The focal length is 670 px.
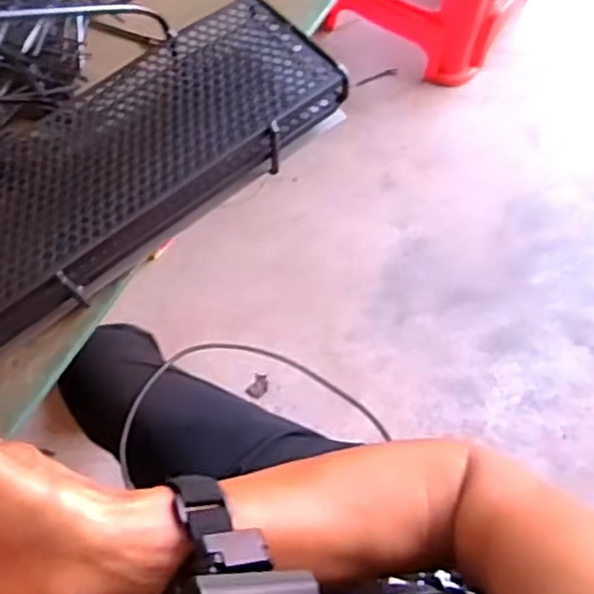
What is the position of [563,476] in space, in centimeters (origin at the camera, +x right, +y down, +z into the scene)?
(42.6, 28.6, 113.4)

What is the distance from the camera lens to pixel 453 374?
44.14 inches

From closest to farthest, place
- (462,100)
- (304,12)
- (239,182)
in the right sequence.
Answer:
(239,182), (304,12), (462,100)

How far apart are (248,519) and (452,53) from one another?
1.087 meters

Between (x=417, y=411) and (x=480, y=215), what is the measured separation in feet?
1.157

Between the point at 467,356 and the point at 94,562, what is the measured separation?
90.5 cm

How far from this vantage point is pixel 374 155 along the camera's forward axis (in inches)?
48.52

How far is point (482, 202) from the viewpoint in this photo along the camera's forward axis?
117.7 centimetres

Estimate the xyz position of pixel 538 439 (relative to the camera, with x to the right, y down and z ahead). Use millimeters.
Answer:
(384, 225, 1119)

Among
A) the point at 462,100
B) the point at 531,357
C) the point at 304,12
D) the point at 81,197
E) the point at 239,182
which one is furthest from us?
the point at 462,100

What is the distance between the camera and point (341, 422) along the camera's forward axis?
1070 millimetres

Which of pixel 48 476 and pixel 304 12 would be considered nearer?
pixel 48 476

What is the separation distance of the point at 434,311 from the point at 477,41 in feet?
1.635

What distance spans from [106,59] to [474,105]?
2.569ft

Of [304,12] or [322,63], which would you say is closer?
[322,63]

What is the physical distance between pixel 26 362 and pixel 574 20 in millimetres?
1403

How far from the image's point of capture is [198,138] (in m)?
0.569

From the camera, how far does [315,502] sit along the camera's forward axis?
0.347m

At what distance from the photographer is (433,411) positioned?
1120 mm

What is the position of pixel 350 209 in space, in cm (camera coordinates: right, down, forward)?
(9.4, -15.8, 120.1)

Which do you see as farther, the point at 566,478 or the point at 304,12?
the point at 566,478

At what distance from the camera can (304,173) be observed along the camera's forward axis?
1227mm

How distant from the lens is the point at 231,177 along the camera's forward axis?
1.995ft
